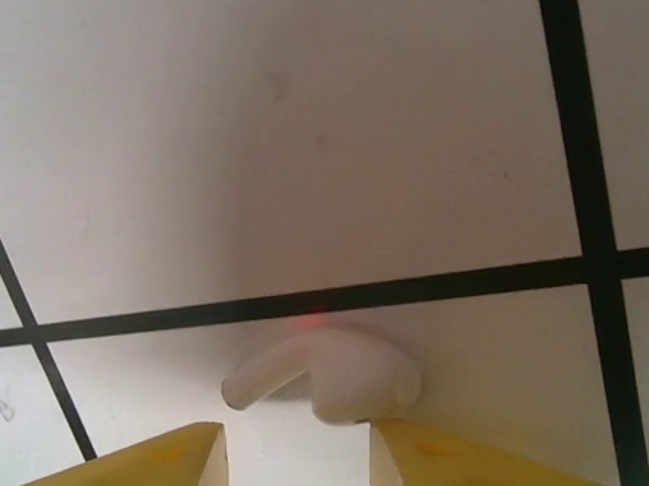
Q: Which way and how far, horizontally and vertically, to line the fingers up with the white earbud seen at <326, 374>, in centimetres?
A: right: 0.4, up: 0.9
Q: How far does the arm still need to advance before the fingertips are even with the white earbud seen at <326, 374>, in centimetres? Just the number.
A: 0.7
